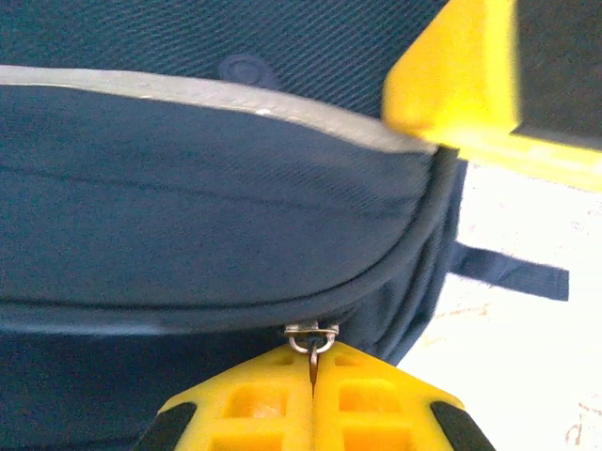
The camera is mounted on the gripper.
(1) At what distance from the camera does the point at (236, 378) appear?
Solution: 0.073 m
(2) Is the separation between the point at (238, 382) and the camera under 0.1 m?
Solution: yes
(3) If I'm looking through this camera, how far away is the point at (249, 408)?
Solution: 0.072 m
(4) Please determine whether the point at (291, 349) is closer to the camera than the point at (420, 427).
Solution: no
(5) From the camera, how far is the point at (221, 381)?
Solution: 0.071 m
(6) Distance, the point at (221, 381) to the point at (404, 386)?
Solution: 0.035 m
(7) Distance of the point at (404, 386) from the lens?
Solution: 0.068 m
